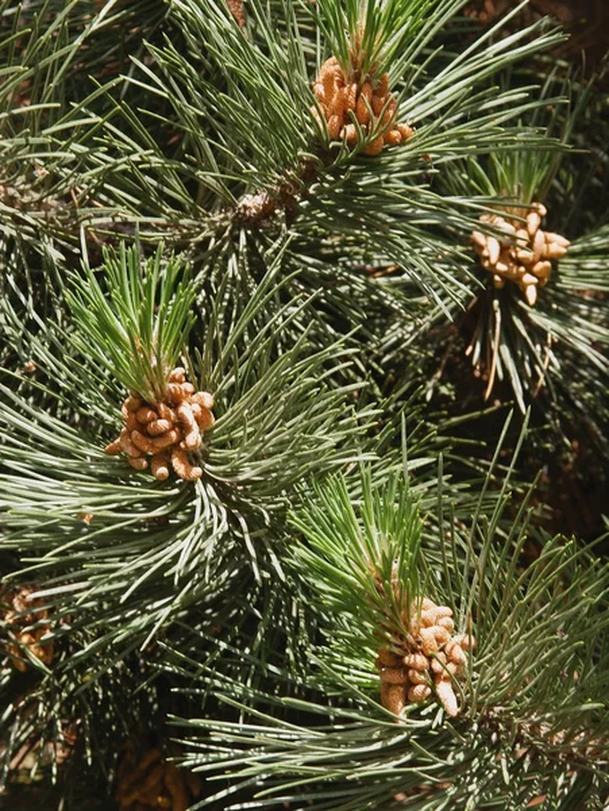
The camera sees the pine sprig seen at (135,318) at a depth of seventy-five centimetres.
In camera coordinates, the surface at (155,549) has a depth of seventy-eight centimetres.
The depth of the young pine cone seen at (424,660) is seventy-five centimetres.
